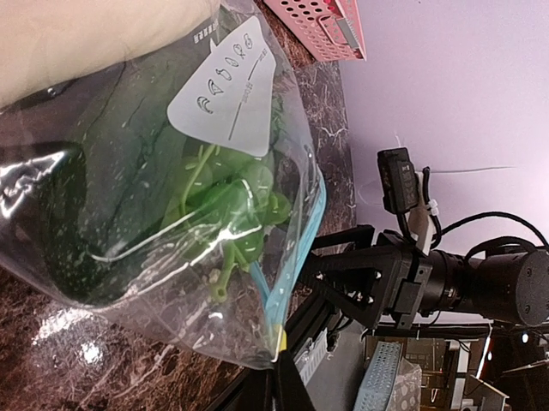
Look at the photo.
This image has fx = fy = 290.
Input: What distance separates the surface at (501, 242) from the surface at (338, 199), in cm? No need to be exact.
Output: Roughly 30 cm in a straight line.
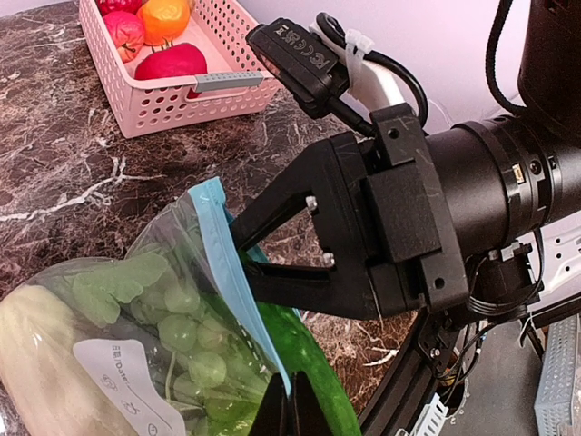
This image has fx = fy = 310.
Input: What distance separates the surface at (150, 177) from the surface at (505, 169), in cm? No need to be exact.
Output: Roughly 28 cm in a straight line.
